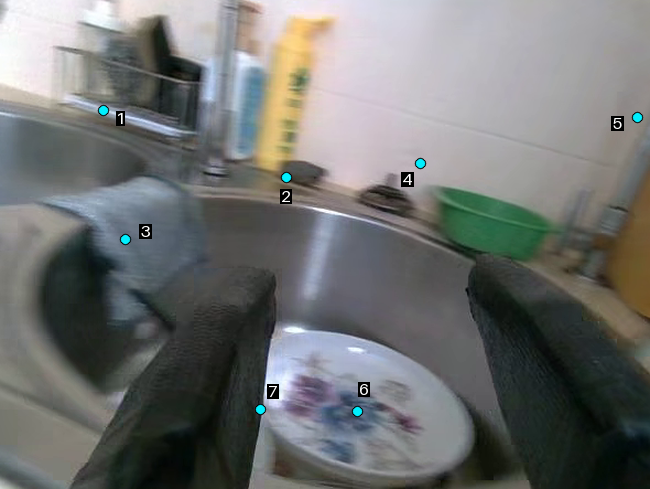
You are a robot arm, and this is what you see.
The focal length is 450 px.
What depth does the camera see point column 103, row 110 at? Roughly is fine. 612 millimetres
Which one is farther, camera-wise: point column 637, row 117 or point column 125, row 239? point column 637, row 117
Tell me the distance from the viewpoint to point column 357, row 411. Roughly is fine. 435 millimetres
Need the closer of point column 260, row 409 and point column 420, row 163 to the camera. point column 260, row 409
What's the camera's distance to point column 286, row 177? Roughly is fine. 587 millimetres
